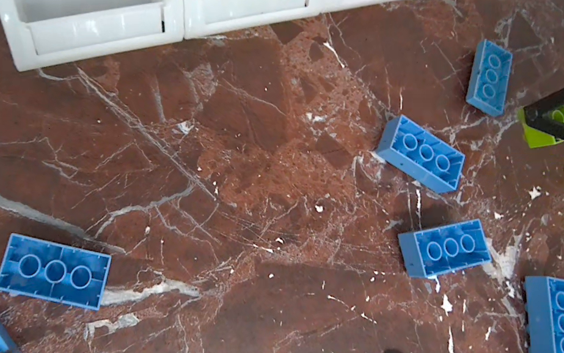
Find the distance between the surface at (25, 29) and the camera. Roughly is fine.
9 inches.
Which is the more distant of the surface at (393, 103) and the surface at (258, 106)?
The surface at (393, 103).
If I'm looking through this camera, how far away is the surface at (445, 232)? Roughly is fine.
15 inches.
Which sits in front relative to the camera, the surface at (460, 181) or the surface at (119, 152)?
The surface at (119, 152).
